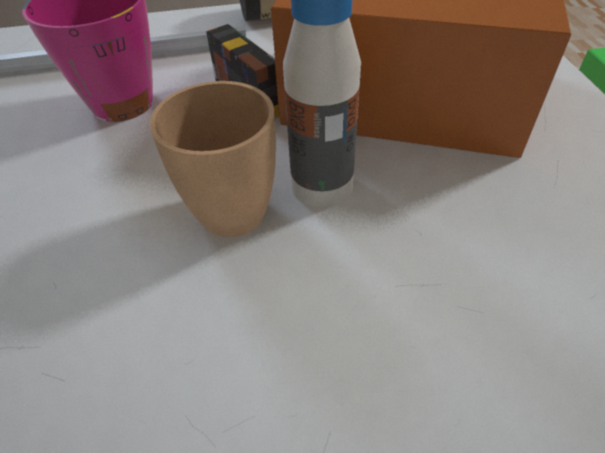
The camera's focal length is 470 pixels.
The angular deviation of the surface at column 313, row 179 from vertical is 0°.
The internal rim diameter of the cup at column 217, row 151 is 2.4 inches.
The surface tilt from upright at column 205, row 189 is 5°.
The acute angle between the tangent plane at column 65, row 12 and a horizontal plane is 82°.
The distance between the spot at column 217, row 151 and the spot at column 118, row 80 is 6.5 inches.
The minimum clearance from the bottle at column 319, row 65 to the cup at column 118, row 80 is 5.2 inches.
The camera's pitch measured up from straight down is 41°.
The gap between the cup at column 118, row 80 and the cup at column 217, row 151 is 3.7 inches.
